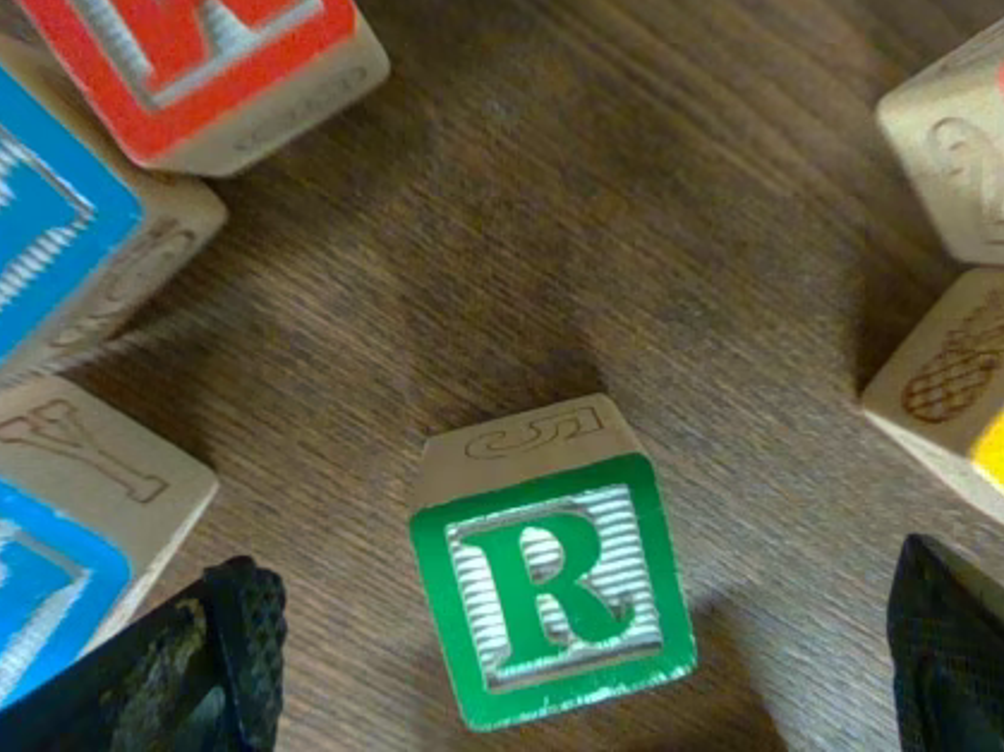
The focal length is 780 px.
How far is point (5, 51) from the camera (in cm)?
8.5
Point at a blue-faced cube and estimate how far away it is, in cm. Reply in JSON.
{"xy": [13, 523], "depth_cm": 8.8}
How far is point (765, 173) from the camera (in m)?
0.121
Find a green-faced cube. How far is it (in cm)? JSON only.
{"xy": [540, 528], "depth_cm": 9.3}
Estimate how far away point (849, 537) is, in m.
0.131
